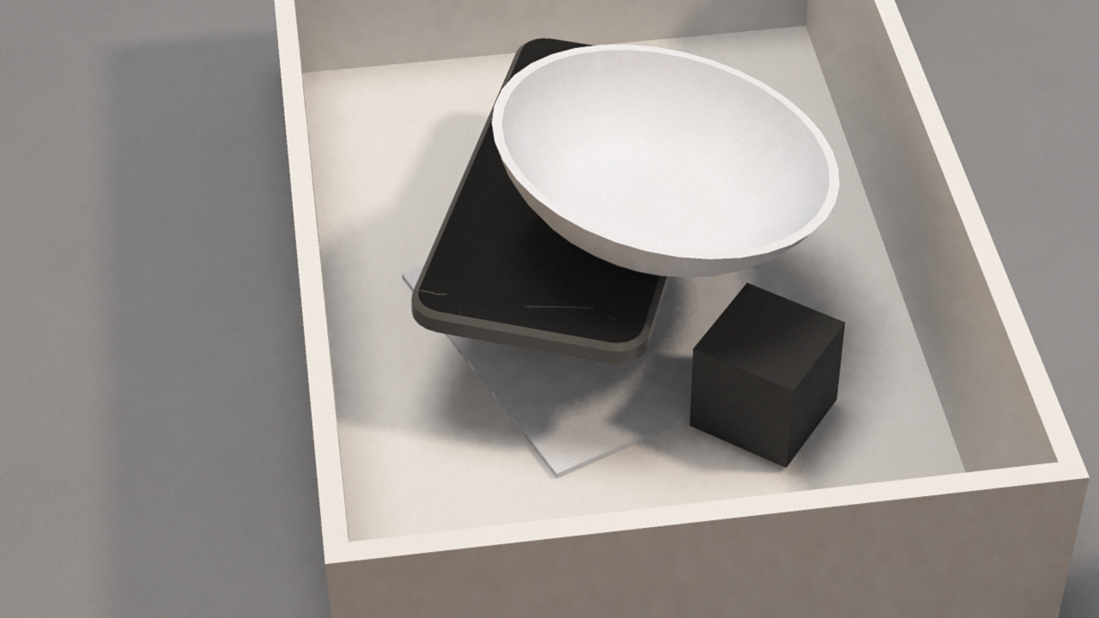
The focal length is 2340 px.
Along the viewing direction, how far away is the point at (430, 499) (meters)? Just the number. 0.70
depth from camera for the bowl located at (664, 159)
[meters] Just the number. 0.75
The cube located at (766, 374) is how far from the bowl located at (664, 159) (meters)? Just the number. 0.09
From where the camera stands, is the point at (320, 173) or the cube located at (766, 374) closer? cube located at (766, 374)
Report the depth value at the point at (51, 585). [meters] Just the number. 0.69
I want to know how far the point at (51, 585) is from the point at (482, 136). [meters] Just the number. 0.20
